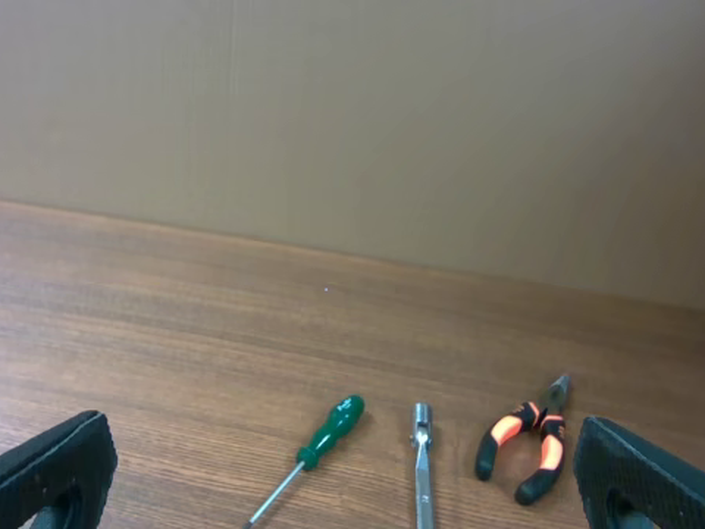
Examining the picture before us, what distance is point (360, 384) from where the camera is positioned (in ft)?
1.319

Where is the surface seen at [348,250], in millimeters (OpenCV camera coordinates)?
(-5, -19, 645)

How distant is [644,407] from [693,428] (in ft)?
0.126

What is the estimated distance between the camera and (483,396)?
41.1cm

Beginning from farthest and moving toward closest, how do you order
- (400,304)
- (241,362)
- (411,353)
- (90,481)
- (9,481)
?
(400,304)
(411,353)
(241,362)
(90,481)
(9,481)

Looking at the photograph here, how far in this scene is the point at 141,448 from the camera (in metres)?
0.311

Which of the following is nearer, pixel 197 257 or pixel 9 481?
pixel 9 481

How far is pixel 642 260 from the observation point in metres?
0.617

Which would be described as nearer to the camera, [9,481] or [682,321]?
[9,481]

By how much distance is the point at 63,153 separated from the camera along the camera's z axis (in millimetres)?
621

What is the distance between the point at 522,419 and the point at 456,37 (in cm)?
40.4

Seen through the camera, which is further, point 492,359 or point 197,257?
point 197,257

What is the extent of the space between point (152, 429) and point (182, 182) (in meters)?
0.382

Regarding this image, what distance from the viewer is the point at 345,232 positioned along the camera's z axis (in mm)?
635

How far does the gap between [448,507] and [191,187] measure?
49.4cm

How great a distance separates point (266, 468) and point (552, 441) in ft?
0.675

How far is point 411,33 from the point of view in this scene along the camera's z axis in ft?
1.733

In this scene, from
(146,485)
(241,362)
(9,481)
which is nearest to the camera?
(9,481)

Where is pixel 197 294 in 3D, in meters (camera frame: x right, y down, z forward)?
(-0.162, 0.031, 0.495)

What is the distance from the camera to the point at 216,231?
64.9cm

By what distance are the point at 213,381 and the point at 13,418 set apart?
0.135 meters

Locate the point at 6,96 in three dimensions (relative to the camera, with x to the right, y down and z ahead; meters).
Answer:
(-0.443, -0.215, 0.595)

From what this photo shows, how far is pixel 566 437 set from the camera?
0.381m
